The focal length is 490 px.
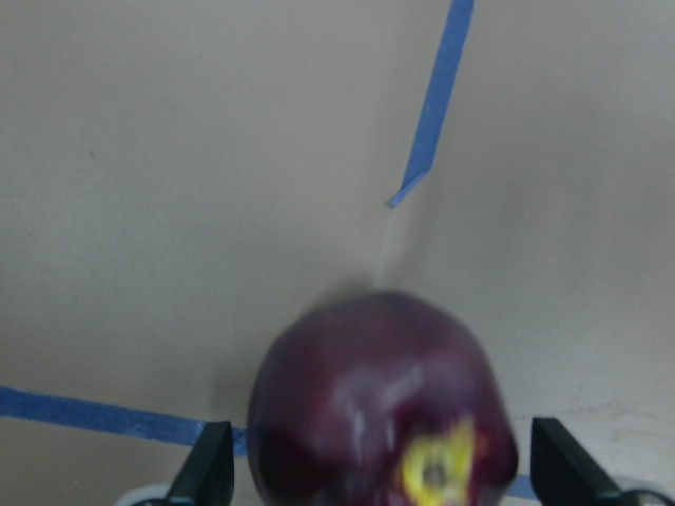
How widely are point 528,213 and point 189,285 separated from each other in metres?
0.151

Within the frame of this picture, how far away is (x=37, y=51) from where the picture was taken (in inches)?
7.06

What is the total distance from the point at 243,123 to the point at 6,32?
0.090 m

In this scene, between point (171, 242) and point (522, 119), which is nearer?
point (171, 242)

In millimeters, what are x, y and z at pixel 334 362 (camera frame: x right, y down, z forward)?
(-2, 38, 173)

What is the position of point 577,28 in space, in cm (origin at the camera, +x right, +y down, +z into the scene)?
(10.9, -10.4, 22.4)

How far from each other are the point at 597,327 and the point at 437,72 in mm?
140

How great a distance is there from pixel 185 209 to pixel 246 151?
0.109ft

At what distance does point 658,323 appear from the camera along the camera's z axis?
239mm

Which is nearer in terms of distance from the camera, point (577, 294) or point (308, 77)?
point (308, 77)

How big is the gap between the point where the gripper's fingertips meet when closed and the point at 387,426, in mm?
3

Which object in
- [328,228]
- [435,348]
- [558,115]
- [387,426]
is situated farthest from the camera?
[558,115]

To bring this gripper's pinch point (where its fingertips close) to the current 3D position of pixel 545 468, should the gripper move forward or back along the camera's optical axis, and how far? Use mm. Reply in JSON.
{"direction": "back", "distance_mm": 26}

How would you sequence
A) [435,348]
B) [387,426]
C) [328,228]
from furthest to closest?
1. [328,228]
2. [435,348]
3. [387,426]

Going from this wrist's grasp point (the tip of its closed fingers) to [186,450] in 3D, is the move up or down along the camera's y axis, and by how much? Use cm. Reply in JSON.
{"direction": "down", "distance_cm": 2.1}

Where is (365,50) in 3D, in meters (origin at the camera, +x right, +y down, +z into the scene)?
(0.010, -0.086, 0.204)

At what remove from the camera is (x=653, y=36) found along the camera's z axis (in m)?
0.233

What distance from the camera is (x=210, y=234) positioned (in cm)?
19.4

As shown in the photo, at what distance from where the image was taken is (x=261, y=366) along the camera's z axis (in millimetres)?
199

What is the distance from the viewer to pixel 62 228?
183 mm

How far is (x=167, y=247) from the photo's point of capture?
0.191 meters

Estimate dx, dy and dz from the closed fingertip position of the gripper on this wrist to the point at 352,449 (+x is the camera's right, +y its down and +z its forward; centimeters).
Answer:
(-0.8, 0.6, -0.1)

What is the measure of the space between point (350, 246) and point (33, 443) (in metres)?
0.142

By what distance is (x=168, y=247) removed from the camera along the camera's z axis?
7.52 inches

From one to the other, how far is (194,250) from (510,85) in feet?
0.507

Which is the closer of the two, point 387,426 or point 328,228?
point 387,426

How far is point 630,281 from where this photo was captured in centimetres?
23.5
